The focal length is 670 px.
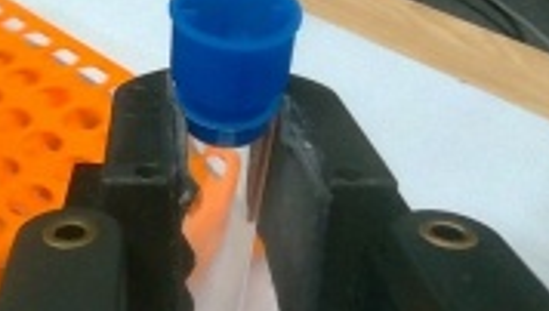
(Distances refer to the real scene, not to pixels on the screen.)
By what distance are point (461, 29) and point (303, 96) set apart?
1.402 ft

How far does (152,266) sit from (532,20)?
1766 millimetres

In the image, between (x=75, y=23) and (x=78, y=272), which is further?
(x=75, y=23)

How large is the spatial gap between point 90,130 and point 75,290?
230 mm

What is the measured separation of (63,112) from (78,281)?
9.50 inches

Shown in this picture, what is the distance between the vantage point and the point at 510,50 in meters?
0.477

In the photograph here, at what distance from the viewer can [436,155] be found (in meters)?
0.362

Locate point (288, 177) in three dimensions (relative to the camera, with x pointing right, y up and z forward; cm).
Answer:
(0.1, -0.3, 8.4)

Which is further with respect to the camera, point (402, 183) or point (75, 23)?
point (75, 23)

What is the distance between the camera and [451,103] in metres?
0.396

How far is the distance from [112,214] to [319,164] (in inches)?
0.95

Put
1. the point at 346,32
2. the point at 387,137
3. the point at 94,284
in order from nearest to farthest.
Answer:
the point at 94,284
the point at 387,137
the point at 346,32

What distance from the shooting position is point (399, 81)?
40.7 centimetres

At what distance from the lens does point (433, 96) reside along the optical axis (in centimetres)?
39.8

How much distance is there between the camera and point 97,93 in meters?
0.300

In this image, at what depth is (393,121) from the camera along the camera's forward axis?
0.380 metres

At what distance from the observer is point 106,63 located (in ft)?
1.034

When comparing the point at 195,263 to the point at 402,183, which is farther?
the point at 402,183

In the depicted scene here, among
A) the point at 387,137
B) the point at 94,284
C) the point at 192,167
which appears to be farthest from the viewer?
the point at 387,137

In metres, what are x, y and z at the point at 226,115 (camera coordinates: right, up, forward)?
(-0.005, 0.005, 0.075)

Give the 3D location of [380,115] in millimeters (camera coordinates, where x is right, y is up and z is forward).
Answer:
(56, 23, 382)

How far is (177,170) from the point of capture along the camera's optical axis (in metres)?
0.077

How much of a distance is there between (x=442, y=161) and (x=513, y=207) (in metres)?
0.039
